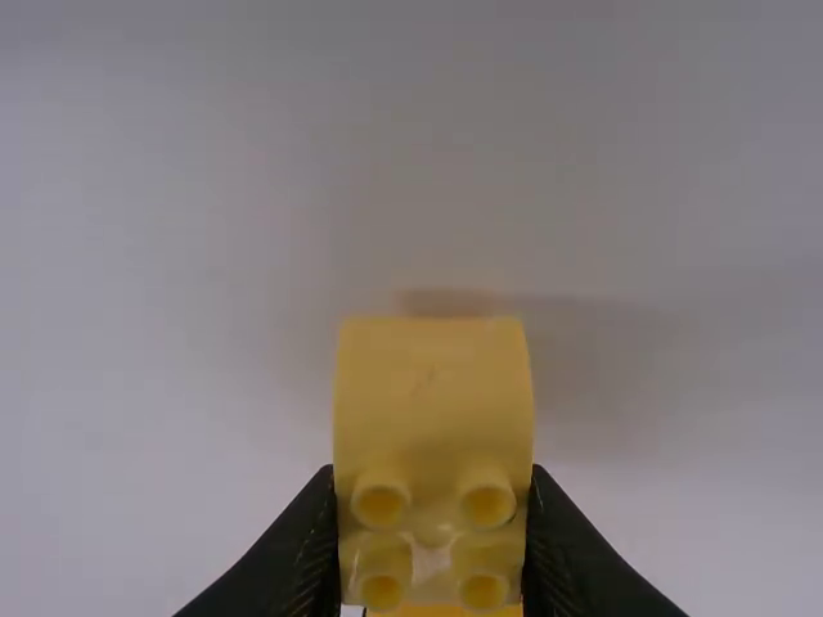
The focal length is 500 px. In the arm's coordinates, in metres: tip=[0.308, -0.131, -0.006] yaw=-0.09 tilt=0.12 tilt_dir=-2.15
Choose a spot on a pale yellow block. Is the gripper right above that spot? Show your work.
Pale yellow block: at (432, 392)
Going straight down, the gripper lands at: (425, 495)
Gap right in the picture ~ 0.002 m
Gap up in the picture ~ 0.026 m
Picture right, in the arm's axes = (cos(yaw), sin(yaw)) = (cos(-0.09), sin(-0.09)) = (0.996, -0.090)
Picture up, in the arm's axes = (-sin(yaw), cos(yaw)) = (0.090, 0.996)
Move = gap right * picture right + gap up * picture up = 0.002 * (0.996, -0.090) + 0.026 * (0.090, 0.996) = (0.004, 0.026) m
Goal = tip + move = (0.308, -0.131) + (0.004, 0.026) = (0.312, -0.105) m
Distance to move = sqrt(0.004**2 + 0.026**2) = 0.026 m
Lined up (within 0.02 m)? 0.026 >= 0.02, so no
